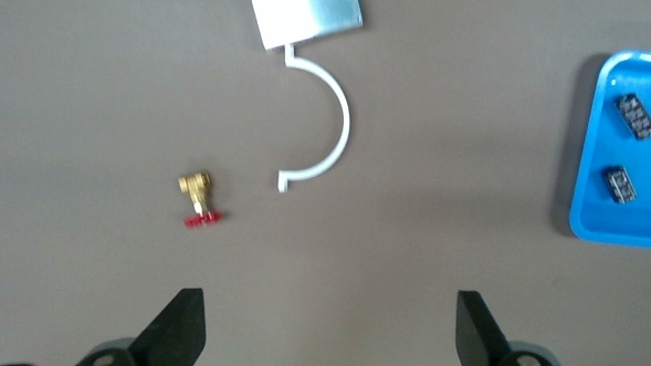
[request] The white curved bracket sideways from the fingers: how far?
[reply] left by 2.6 inches
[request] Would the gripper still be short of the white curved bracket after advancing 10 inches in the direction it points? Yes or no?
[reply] yes
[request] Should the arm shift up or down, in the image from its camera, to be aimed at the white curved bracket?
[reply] up
